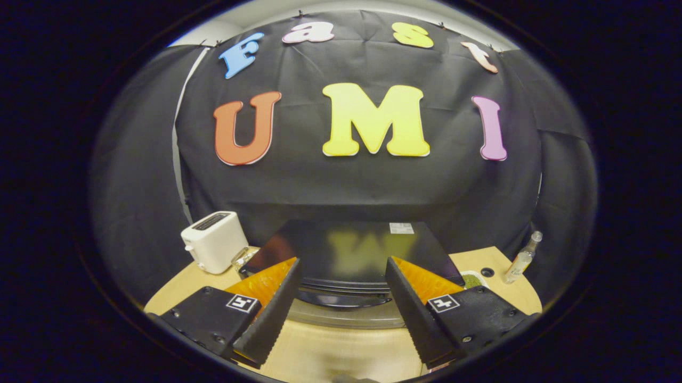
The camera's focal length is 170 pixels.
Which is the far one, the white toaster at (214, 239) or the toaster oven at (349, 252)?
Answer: The more distant is the white toaster.
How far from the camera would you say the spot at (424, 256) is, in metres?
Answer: 0.23 m, roughly.
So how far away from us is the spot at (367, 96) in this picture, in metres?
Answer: I'd say 0.48 m.
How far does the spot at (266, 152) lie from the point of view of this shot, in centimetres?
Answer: Approximately 53 cm.
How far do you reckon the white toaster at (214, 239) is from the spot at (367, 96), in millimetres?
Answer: approx 693 mm
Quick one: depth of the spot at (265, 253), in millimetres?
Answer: Estimated at 255 mm.
